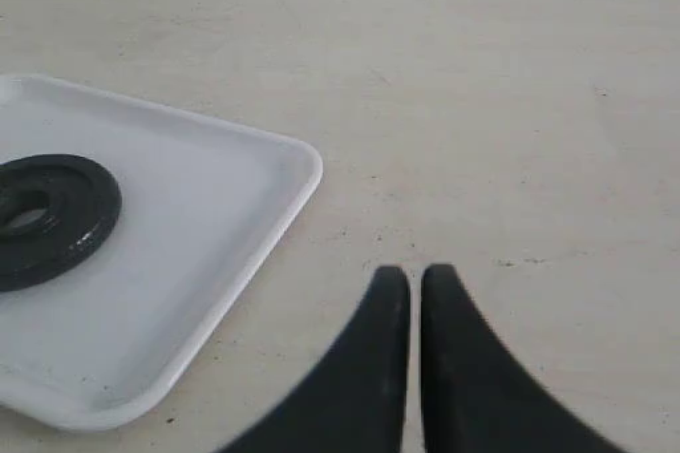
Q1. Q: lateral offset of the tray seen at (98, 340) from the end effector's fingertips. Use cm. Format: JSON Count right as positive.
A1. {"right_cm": -14.5}

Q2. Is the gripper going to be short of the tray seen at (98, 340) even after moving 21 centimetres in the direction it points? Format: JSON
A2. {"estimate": false}

